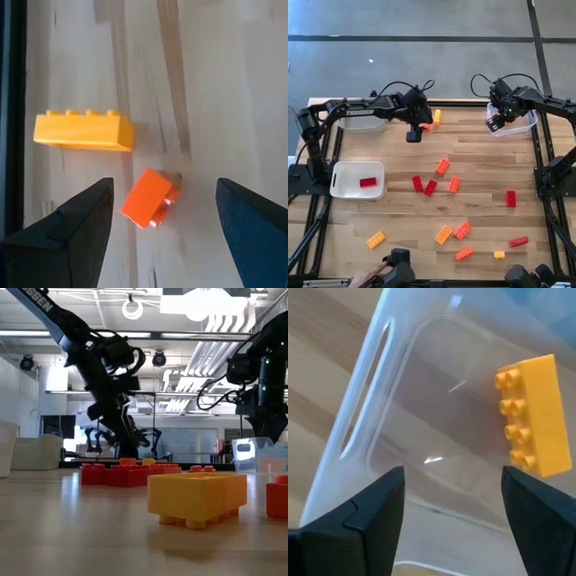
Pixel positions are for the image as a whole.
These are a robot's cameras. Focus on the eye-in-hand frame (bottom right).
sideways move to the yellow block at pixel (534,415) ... 4.5 centimeters right
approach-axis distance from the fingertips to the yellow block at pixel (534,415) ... 3.6 centimeters
